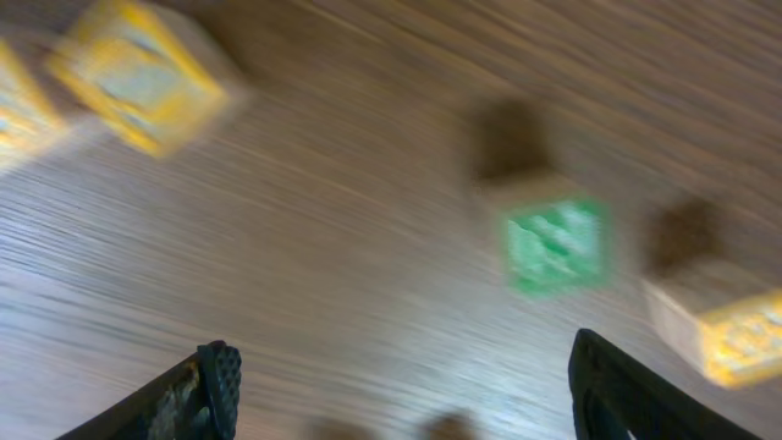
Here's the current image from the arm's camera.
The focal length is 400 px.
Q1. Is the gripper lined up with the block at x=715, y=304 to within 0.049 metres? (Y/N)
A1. N.

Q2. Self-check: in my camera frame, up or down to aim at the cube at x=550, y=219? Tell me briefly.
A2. I'd say up.

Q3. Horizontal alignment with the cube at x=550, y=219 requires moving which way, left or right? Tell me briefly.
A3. The answer is right.

